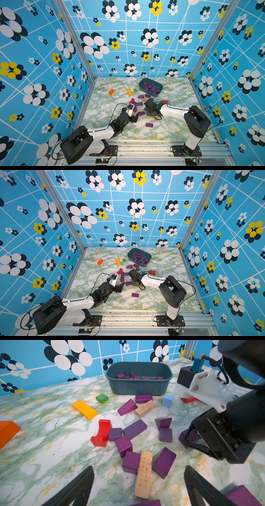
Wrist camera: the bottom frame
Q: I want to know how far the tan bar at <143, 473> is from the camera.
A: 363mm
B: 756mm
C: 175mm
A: C
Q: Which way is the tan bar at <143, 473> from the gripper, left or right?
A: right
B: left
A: A
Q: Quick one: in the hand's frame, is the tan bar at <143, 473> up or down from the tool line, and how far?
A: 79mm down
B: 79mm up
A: A
